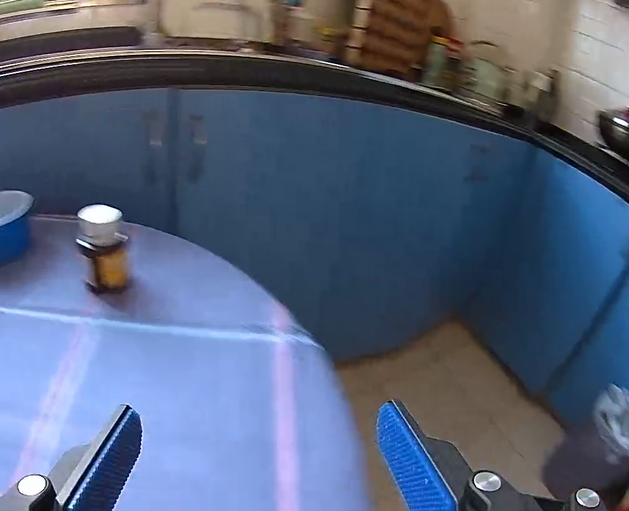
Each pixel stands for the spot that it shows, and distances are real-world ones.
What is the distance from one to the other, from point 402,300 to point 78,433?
3.186 ft

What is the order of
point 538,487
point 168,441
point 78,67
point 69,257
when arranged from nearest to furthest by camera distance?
1. point 168,441
2. point 69,257
3. point 78,67
4. point 538,487

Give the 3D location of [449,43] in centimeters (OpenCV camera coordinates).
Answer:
(55.3, -84.1, 128.4)

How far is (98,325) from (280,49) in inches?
37.16

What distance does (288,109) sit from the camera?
57.4 cm

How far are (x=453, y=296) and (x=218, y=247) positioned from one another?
0.916m

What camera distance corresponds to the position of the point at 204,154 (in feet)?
1.755

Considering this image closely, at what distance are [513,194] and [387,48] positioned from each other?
604 mm

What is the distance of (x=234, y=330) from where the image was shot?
0.970 ft

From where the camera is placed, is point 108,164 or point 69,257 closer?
point 69,257

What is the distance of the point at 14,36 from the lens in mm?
603

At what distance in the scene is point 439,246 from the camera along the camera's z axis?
1025 mm

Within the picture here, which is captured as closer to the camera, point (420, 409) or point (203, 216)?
point (203, 216)

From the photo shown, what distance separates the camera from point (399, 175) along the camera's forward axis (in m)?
0.788

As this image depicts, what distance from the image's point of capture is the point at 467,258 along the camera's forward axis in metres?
1.168

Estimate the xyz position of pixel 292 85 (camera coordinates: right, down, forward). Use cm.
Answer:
(-2.7, -26.9, 55.9)

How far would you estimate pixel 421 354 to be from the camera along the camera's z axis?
1.229 m

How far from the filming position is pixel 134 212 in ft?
1.696

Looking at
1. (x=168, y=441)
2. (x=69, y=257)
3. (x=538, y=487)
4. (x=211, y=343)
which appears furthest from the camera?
(x=538, y=487)

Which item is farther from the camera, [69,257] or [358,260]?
[358,260]

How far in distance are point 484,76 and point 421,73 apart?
0.848ft

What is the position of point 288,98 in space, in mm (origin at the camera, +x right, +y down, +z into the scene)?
(-33, -247, 563)

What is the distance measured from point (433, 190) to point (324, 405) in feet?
2.390
